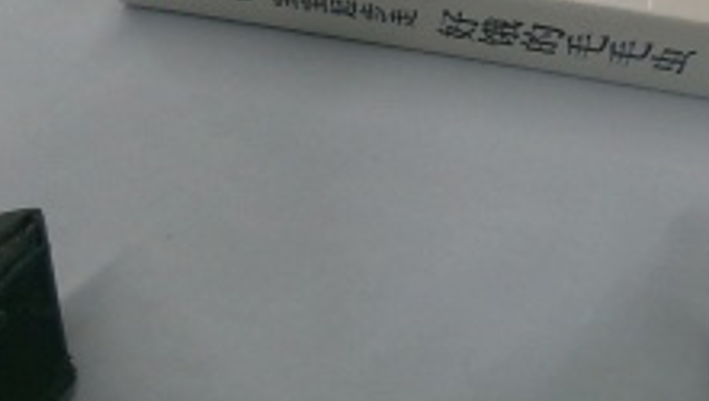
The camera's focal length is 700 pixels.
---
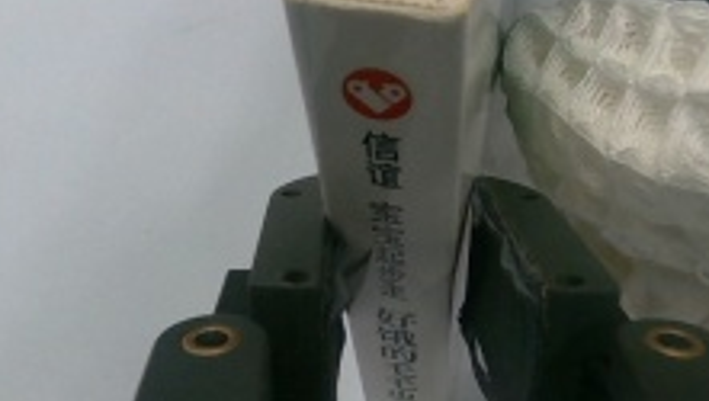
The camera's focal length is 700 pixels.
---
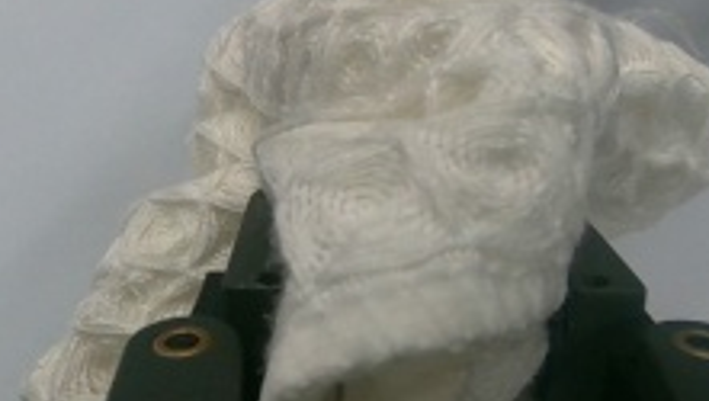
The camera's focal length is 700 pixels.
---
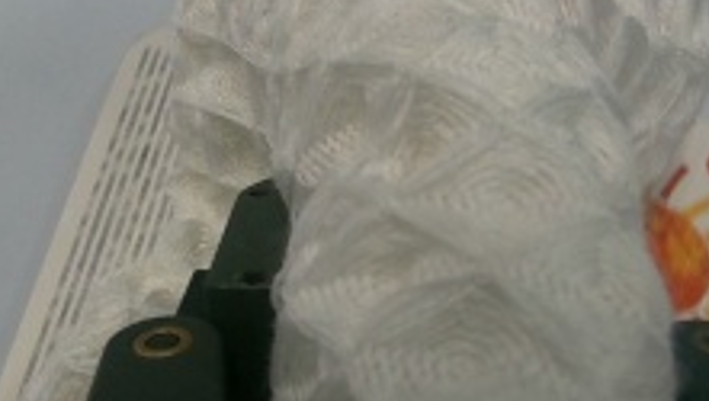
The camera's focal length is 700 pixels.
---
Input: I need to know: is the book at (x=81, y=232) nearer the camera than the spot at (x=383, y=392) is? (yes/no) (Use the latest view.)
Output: no
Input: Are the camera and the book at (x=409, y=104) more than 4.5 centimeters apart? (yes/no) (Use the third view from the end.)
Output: yes
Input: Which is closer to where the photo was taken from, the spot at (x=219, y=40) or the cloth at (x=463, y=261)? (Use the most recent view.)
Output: the cloth at (x=463, y=261)
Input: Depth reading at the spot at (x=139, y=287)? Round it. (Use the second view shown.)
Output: around 19 centimeters
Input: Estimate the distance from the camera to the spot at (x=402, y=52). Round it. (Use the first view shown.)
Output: around 12 centimeters
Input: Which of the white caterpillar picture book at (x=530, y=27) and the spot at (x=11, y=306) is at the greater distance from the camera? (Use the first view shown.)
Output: the white caterpillar picture book at (x=530, y=27)
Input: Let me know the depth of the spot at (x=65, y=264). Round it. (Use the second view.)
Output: around 20 centimeters
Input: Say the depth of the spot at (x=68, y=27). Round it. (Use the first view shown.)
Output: around 12 centimeters
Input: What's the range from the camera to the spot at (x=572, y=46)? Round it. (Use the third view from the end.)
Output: around 10 centimeters
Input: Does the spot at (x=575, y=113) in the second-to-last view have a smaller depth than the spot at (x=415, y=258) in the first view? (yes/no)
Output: yes
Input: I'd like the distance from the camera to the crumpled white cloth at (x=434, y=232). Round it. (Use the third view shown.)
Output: around 7 centimeters
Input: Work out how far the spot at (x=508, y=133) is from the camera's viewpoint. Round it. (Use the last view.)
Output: around 7 centimeters
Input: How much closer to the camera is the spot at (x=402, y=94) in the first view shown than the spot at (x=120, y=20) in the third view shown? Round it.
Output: 13 centimeters
